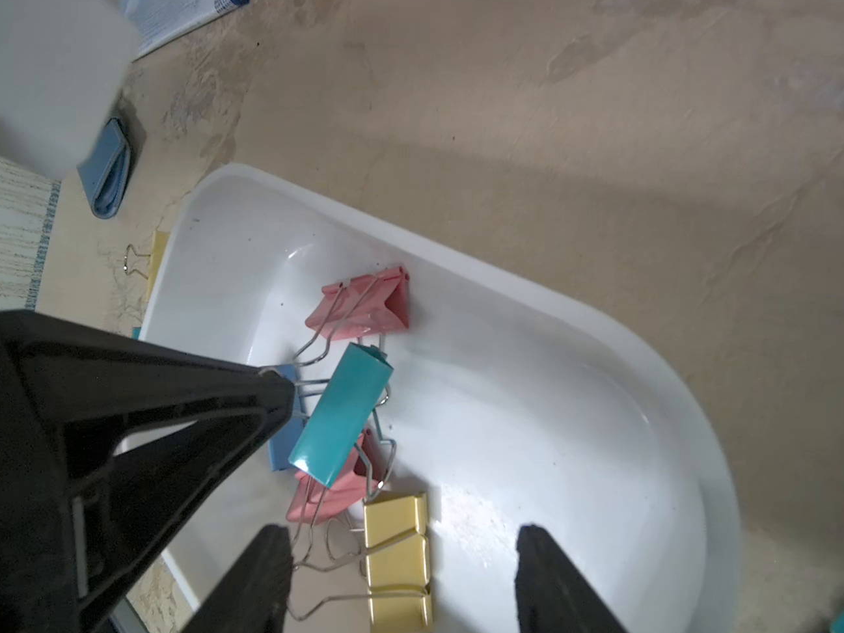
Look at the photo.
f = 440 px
Prompt: For moving the blue clip at [364, 372] to the yellow clip at [398, 562], state the direction in the image: up or down.
Response: down

Prompt: Image question: is the yellow clip at [398, 562] up or down from the pink binder clip at [367, 310]?
Response: down

Prompt: Does the blue clip at [364, 372] have a width below 5 cm?
Response: yes

